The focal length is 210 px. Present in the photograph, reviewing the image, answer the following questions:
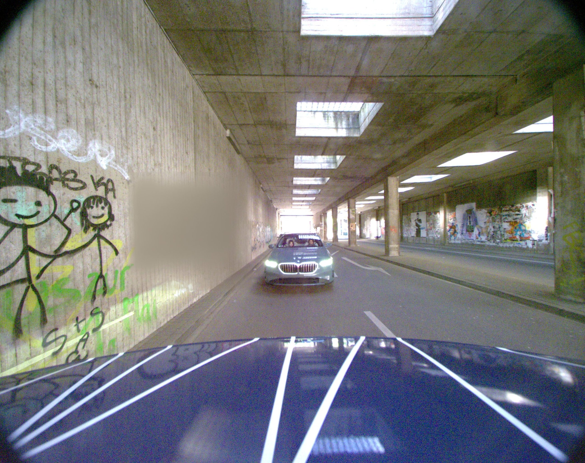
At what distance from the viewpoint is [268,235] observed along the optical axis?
1896cm

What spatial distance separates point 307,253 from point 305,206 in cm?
2189

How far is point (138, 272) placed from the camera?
2847 mm

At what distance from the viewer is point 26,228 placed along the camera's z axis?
5.43ft

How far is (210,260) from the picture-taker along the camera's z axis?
5404 mm

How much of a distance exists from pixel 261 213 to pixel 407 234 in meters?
18.2

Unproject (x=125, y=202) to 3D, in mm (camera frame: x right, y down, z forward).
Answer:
(-2162, -404, 2640)

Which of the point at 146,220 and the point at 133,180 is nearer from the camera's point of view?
the point at 133,180

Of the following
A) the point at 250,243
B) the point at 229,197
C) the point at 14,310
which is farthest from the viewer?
the point at 250,243

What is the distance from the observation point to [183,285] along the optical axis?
4013mm

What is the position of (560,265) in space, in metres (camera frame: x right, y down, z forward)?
(4.91, 0.59, 3.78)

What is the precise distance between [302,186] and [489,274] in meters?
11.0

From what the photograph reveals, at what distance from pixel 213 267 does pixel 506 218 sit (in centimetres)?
1708

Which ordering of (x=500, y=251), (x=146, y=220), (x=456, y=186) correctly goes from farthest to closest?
(x=456, y=186)
(x=500, y=251)
(x=146, y=220)

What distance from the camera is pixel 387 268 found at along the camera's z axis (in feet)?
28.2

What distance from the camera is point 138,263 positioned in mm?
2850

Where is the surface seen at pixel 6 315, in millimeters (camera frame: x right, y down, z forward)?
(-2138, 605, 1531)

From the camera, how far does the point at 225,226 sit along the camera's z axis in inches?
261

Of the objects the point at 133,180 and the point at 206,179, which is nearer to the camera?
the point at 133,180

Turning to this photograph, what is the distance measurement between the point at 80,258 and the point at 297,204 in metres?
24.5

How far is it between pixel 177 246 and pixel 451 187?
66.4 ft

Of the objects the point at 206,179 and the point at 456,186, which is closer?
the point at 206,179

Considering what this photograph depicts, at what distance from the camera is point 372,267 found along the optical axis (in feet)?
29.4
